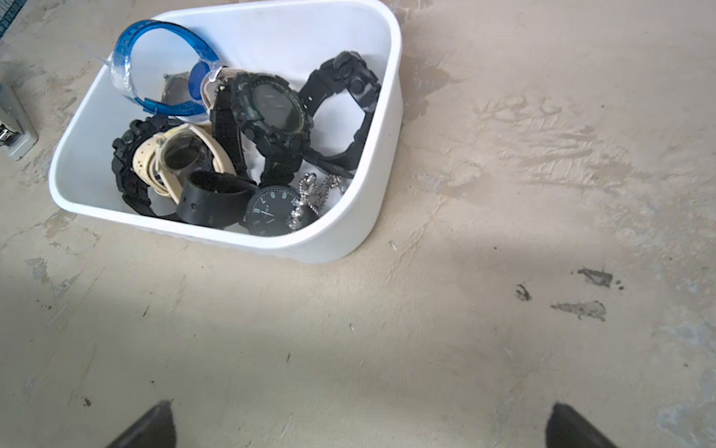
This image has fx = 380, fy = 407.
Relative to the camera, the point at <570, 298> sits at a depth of 8 inches.
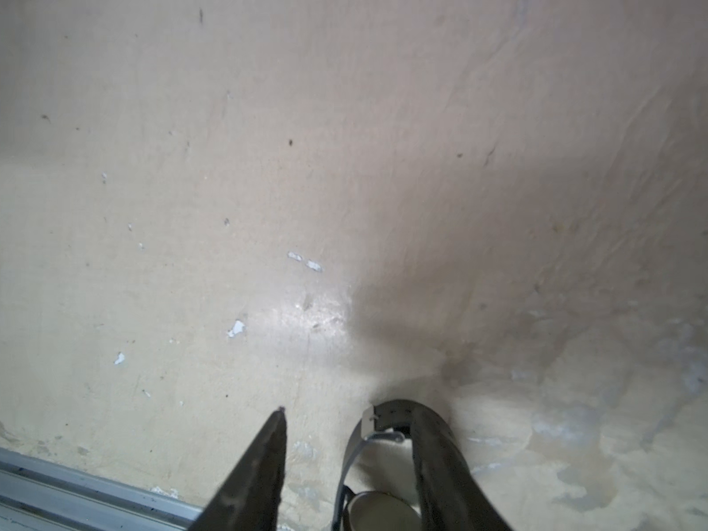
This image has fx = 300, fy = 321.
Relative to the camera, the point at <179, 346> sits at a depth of 6 inches.
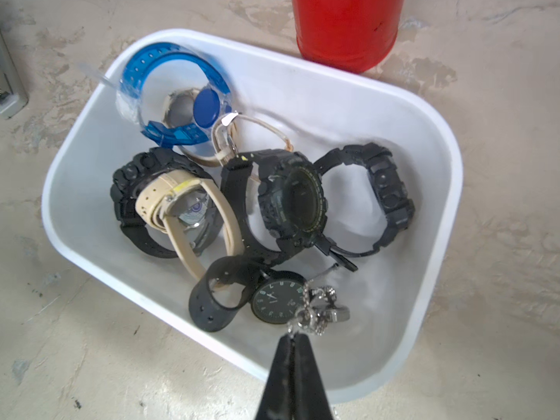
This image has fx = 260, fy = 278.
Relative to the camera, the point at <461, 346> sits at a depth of 7 inches.
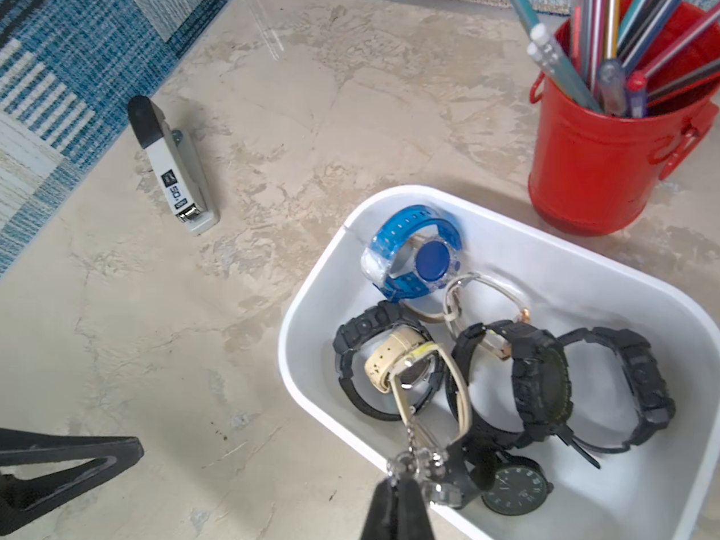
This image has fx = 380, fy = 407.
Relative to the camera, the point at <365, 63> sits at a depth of 18 inches.
